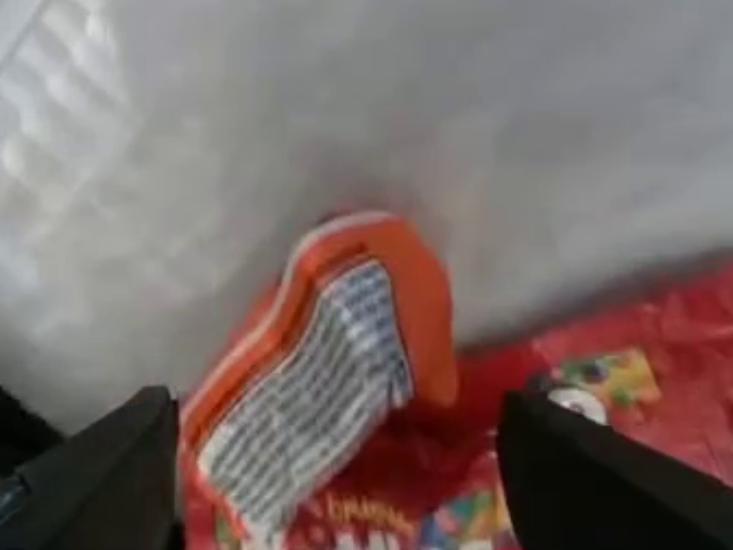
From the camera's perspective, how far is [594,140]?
118 millimetres

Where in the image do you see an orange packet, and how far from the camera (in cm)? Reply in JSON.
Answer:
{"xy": [323, 374], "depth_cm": 12.3}

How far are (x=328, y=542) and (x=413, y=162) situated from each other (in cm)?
7.5

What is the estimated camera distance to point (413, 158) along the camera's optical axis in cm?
12.0

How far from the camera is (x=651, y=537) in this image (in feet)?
0.238

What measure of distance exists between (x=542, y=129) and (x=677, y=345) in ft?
0.140

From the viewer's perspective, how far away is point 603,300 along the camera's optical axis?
133 millimetres

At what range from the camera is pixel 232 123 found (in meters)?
0.117

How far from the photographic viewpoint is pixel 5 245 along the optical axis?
13.0 cm

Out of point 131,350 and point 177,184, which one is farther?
point 131,350

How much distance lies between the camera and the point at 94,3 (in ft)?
0.351

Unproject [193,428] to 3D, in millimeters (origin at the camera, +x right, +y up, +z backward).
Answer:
(-34, -30, -132)

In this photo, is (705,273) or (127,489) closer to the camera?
(127,489)

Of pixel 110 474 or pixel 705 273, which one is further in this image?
pixel 705 273

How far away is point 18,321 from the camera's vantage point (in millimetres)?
141

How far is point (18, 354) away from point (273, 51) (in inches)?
3.47

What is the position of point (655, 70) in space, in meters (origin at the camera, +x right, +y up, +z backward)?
(0.041, 0.030, -0.112)

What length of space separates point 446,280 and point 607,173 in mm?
31
